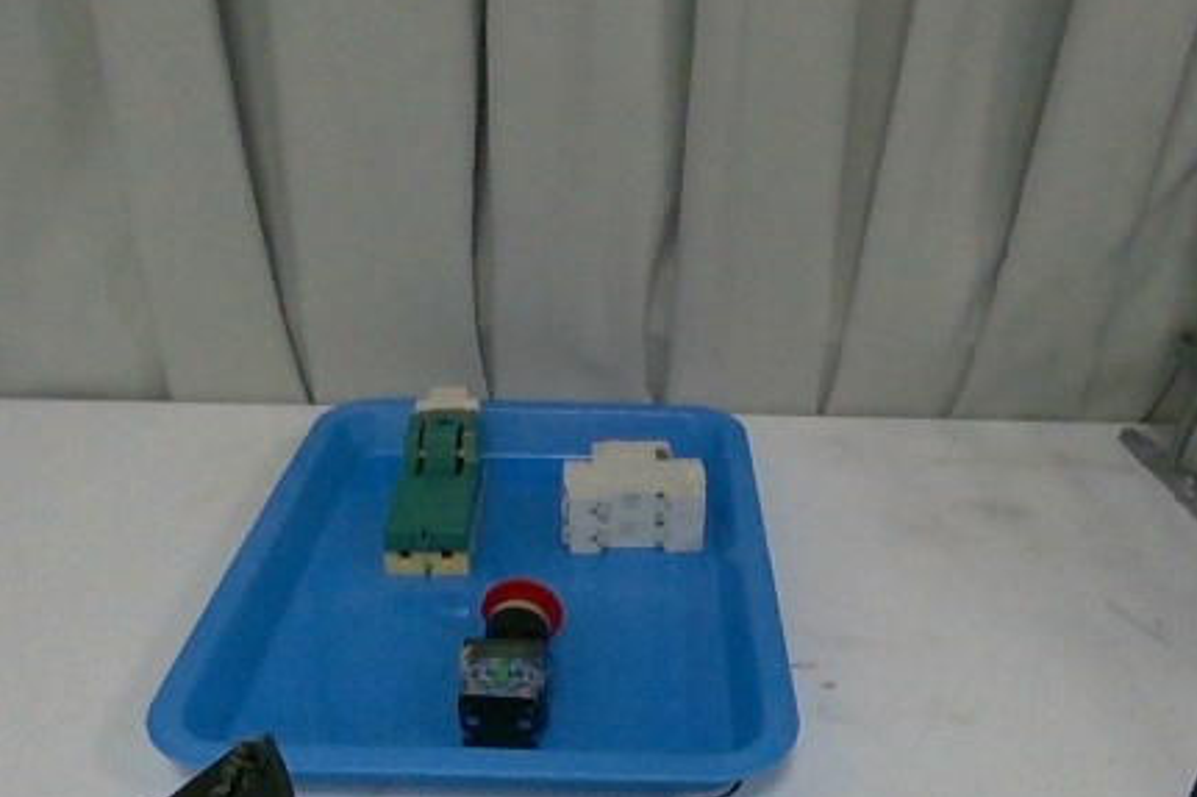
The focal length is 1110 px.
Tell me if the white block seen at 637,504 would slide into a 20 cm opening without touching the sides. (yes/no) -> Yes.
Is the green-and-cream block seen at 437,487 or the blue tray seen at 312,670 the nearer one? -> blue tray
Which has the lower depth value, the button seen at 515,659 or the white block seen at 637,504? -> button
